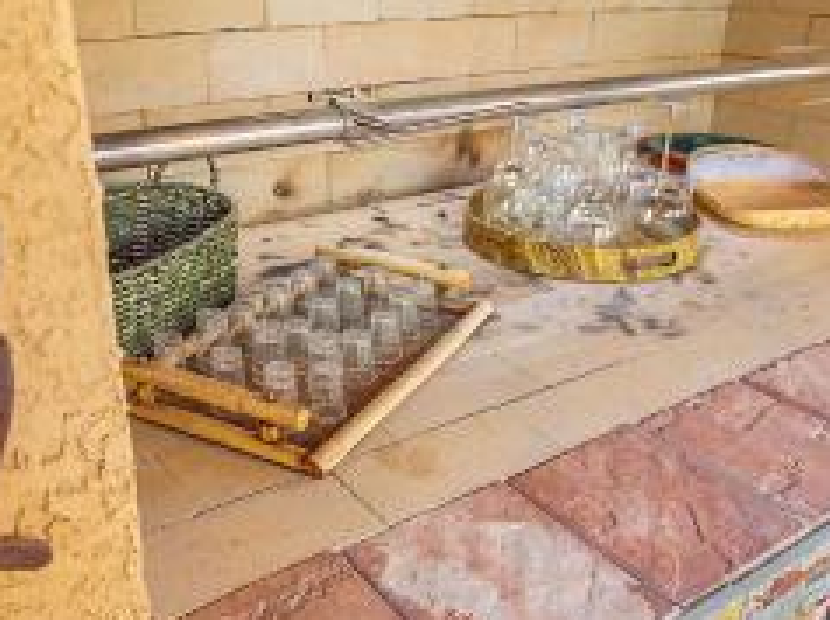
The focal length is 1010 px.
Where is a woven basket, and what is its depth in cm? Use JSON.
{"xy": [169, 257], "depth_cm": 135.8}
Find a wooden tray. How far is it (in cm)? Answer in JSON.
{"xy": [288, 418], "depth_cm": 118.8}
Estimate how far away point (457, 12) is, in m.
1.968
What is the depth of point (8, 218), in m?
0.696
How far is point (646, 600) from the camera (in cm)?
103.3
